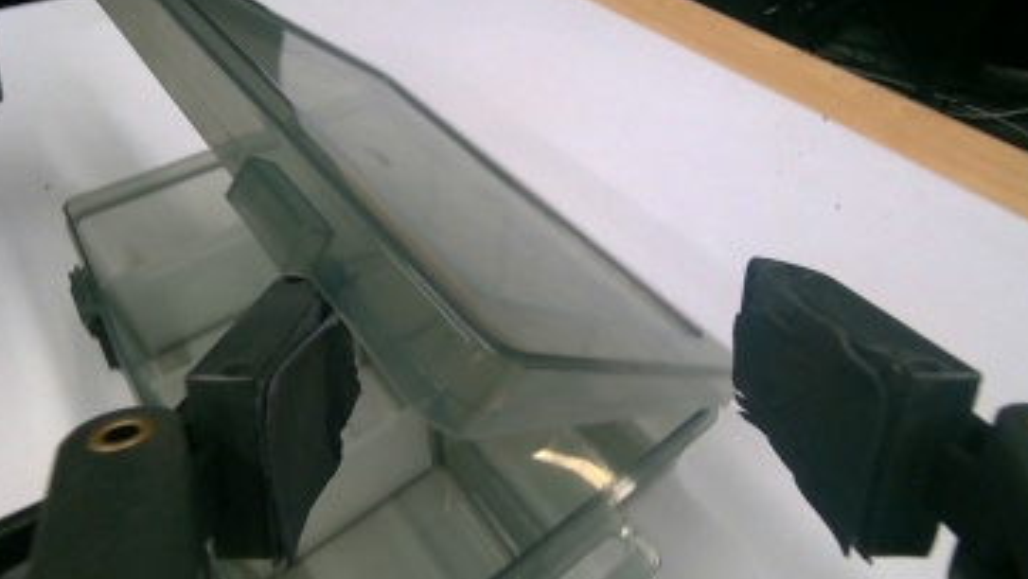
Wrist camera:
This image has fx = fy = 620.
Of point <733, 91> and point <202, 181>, point <202, 181> is higher.
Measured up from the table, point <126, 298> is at 32 mm.
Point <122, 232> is 23 mm above the table.
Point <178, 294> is 24 mm above the table.
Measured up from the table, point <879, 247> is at 0 mm.
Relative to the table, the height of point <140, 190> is 36 mm.
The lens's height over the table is 192 mm.
